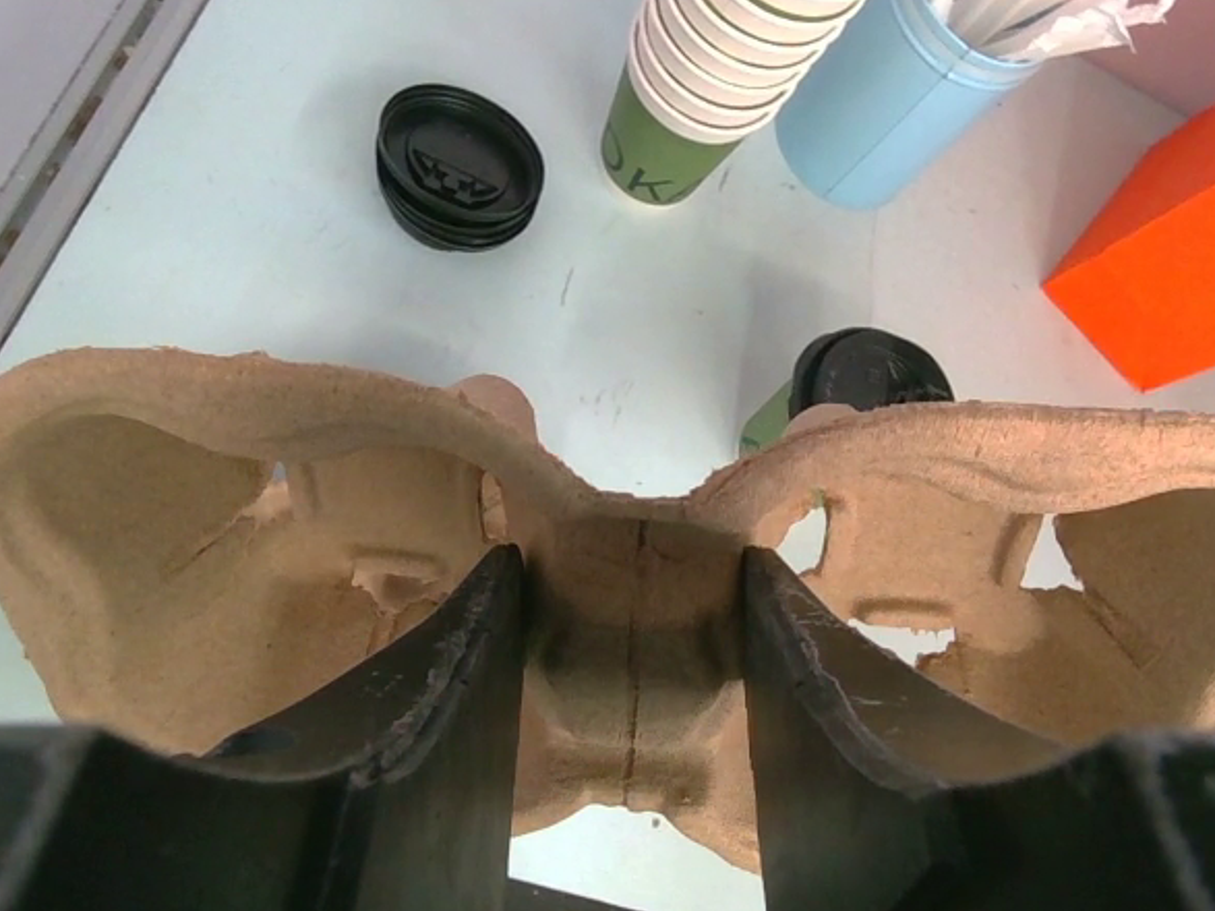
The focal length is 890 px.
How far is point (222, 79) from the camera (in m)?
0.49
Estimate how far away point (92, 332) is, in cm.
43.7
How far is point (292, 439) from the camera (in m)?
0.13
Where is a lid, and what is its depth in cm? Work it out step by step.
Location: (456, 152)
Endpoints: (377, 167), (543, 167)
Size in pixels = 543 − 377 = 166 px
Actual size ≈ 9.4 cm
Distance = focal length × actual size / size in pixels = 890 × 9.4 / 166 = 50.4 cm
